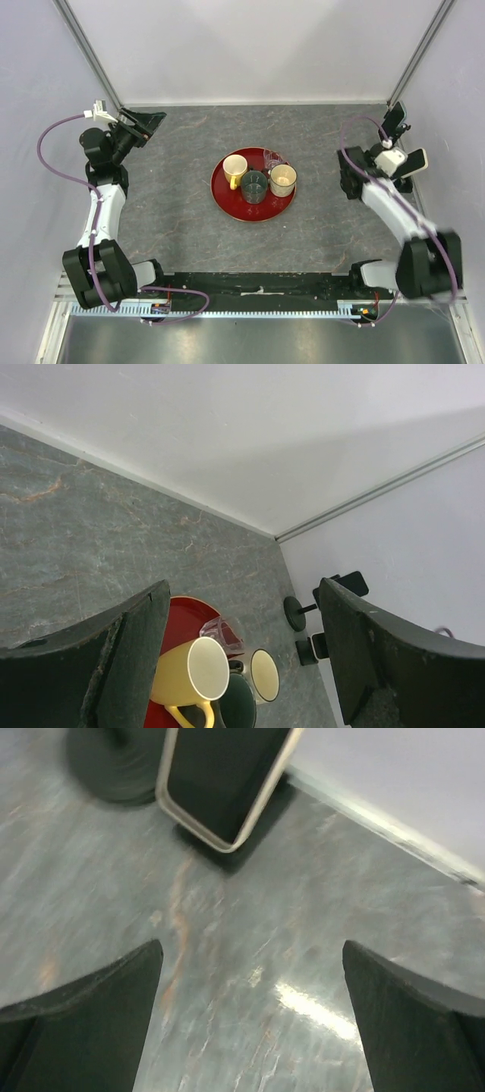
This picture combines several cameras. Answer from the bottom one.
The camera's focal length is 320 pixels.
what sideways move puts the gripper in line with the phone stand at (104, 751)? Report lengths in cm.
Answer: 13.4 centimetres left or so.
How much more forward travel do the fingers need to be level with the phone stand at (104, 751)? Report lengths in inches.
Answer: 8.2 inches more.
